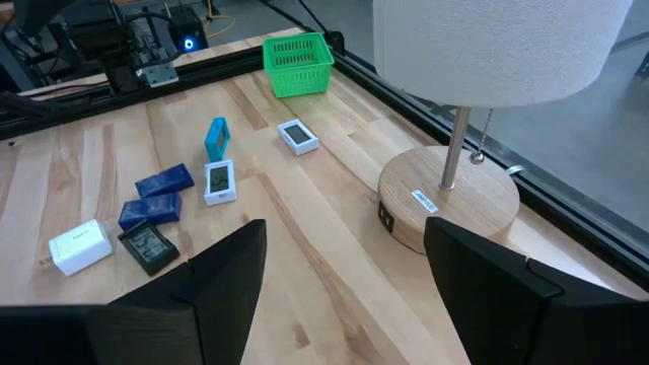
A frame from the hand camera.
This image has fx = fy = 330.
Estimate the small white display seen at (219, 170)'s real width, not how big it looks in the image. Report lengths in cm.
3.5
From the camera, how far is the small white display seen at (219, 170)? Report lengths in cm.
41.5
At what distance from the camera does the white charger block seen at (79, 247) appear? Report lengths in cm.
32.2
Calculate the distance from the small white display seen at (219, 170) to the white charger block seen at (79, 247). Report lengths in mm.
165
